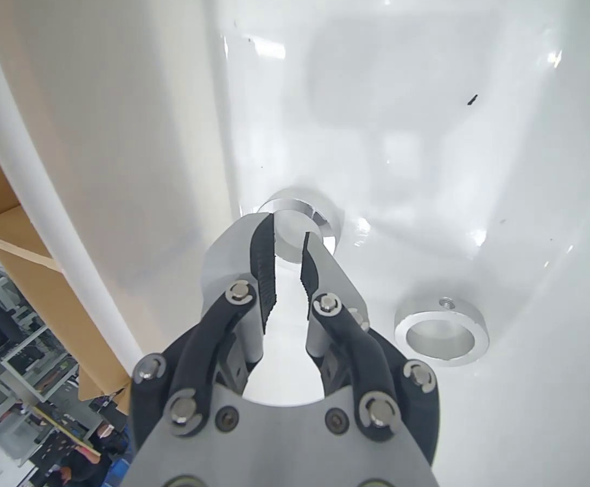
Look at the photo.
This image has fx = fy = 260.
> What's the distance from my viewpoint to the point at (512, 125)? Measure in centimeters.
10.2 cm
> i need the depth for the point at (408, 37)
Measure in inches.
3.8 in
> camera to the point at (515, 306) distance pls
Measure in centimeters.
14.4 cm
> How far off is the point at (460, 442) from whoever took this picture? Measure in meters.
0.235 m
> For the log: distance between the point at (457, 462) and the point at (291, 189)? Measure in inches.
12.8 in
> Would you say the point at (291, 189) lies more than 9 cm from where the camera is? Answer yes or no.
yes
